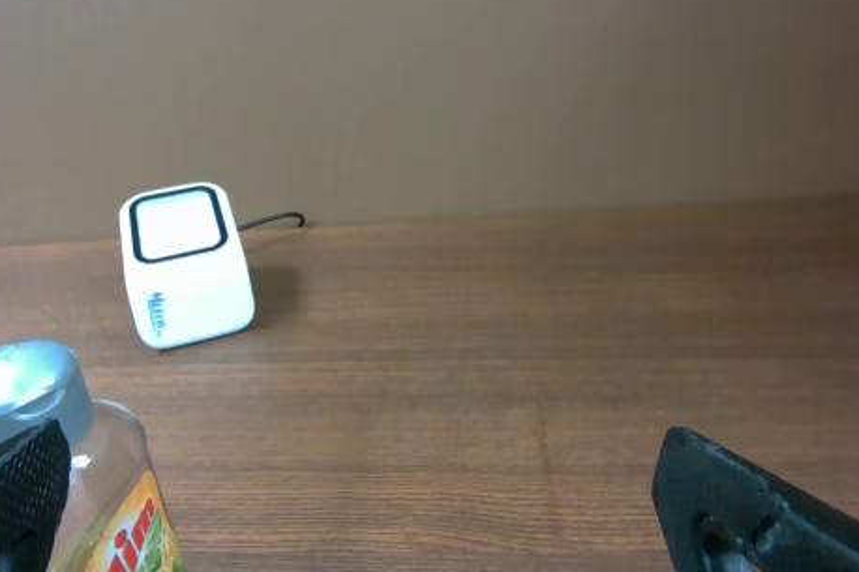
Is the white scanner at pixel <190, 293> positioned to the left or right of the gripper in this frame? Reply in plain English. Relative to the gripper, the white scanner at pixel <190, 293> is on the left.
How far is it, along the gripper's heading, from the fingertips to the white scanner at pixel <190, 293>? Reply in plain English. The forward distance from the fingertips along the approach axis to the white scanner at pixel <190, 293> is 318mm.
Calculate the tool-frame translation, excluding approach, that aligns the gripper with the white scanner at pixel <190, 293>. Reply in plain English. Aligning the claw with the white scanner at pixel <190, 293> in gripper coordinates takes 129mm left and 156mm down.
